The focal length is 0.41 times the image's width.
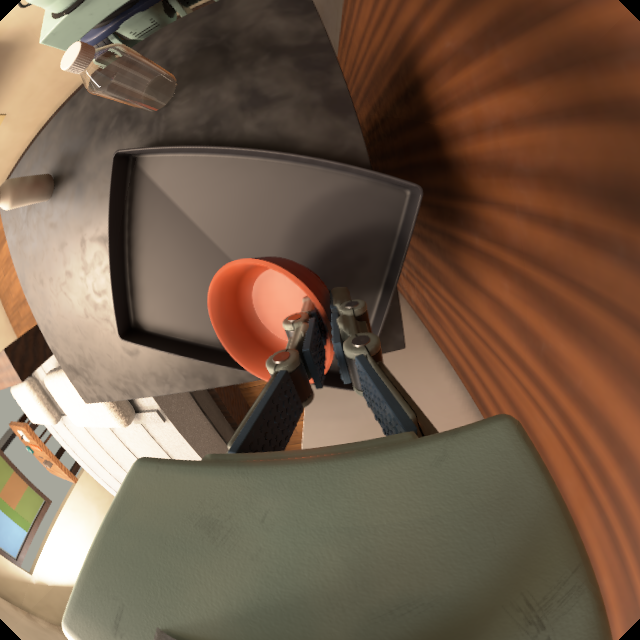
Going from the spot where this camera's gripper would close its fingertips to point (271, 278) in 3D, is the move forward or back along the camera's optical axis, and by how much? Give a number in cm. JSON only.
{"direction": "forward", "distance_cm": 2.9}

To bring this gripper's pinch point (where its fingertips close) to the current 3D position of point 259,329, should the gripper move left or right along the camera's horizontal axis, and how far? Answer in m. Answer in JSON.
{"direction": "left", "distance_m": 0.059}

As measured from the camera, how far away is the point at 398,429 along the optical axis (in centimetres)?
7.0

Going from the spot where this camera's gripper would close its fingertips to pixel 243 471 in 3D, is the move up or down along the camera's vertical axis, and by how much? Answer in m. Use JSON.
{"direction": "down", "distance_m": 0.032}

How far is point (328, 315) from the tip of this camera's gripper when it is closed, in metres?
0.014

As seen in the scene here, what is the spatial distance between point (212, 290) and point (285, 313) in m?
0.061

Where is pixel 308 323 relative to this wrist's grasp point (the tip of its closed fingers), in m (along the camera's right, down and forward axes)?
(-0.012, 0.003, -0.028)

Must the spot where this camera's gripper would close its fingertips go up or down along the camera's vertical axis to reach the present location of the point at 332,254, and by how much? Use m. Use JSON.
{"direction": "up", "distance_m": 0.061}

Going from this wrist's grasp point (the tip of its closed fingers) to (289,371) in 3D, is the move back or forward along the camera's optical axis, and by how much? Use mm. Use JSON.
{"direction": "back", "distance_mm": 61}

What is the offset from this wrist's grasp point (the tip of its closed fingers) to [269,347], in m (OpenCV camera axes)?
(-0.049, 0.025, 0.054)

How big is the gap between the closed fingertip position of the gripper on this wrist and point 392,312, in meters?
0.127

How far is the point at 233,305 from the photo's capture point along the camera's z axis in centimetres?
20.8

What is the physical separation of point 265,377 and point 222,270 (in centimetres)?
9.2

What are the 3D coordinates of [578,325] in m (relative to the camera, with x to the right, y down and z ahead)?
(0.254, 0.005, 0.171)

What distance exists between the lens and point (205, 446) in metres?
1.176

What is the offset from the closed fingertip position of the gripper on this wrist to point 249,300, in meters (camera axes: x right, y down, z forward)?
(-0.065, -0.015, 0.046)

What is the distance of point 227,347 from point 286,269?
96 mm

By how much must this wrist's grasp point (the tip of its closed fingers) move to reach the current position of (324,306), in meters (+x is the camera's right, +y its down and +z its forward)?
(-0.003, -0.006, -0.015)

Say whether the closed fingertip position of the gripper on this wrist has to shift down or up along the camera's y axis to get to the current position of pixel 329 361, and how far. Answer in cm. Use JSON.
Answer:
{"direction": "down", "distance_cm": 2.8}

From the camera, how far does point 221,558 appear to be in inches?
1.10
